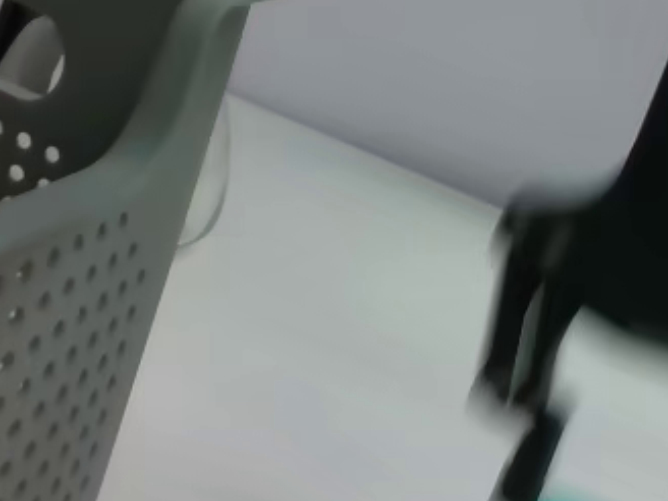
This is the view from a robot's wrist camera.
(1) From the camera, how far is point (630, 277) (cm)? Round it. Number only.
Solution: 33
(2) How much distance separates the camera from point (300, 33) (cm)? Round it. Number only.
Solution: 90
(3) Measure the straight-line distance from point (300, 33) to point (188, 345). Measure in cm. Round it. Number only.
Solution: 42
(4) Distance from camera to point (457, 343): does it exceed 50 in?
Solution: Nope
